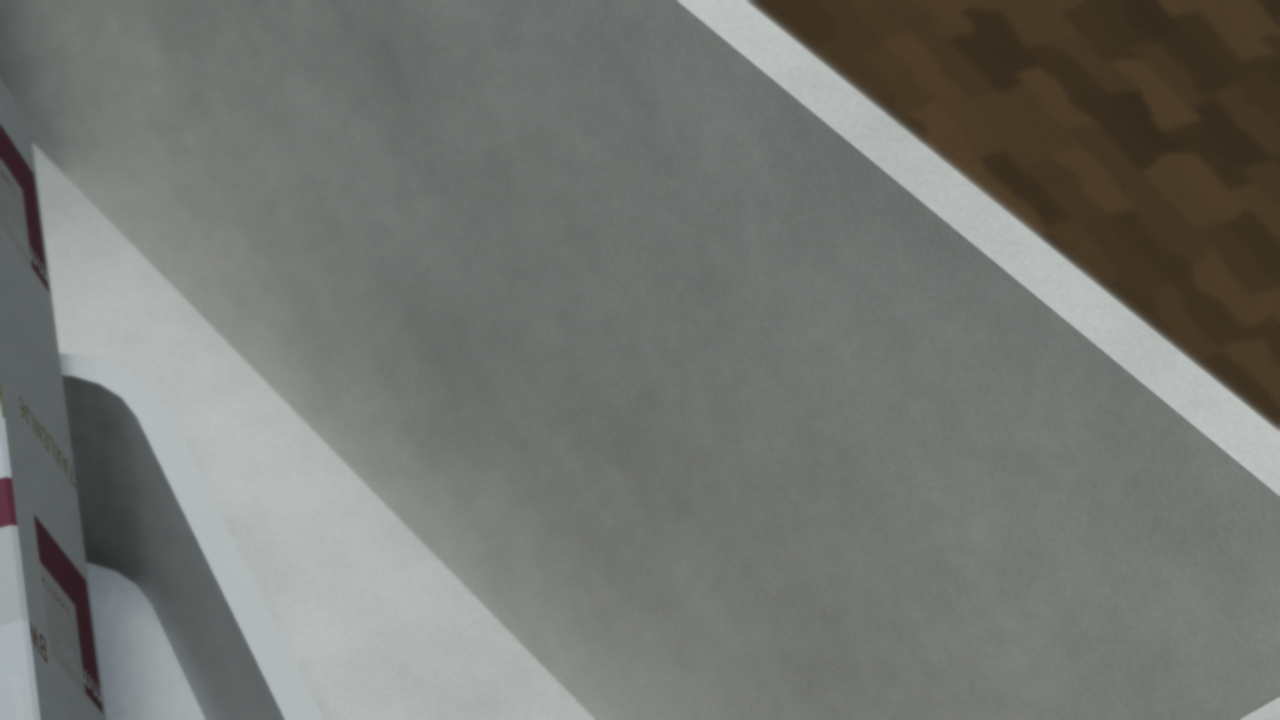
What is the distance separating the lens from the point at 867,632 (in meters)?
0.606

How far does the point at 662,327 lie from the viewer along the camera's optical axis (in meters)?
0.623

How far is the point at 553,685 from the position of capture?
705mm

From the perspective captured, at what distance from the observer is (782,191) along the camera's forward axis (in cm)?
57.6

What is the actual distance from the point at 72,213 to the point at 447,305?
0.475ft

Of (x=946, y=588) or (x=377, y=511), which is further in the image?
(x=377, y=511)

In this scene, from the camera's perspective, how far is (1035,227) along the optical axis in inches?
71.18

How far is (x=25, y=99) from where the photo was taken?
813 mm

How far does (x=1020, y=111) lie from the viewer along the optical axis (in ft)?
6.146

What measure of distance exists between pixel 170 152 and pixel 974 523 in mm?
246

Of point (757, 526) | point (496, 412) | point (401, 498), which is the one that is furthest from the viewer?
point (401, 498)

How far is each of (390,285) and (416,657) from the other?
68 millimetres

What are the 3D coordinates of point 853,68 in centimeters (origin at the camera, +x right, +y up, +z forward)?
(10.3, 14.1, 189.5)

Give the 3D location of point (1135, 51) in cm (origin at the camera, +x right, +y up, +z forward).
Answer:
(24.1, 15.0, 191.2)

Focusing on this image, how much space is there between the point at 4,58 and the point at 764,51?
0.936ft

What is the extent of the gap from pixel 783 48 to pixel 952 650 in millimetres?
93

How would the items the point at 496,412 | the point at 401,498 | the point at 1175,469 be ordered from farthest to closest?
the point at 401,498, the point at 496,412, the point at 1175,469

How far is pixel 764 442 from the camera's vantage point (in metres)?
0.610

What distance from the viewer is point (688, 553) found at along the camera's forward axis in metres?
0.645

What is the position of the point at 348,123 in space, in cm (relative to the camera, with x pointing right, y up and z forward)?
(-5.1, 4.1, 68.9)

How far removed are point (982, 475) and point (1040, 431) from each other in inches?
0.76

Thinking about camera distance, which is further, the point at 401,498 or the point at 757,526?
the point at 401,498

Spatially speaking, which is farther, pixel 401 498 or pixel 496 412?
pixel 401 498
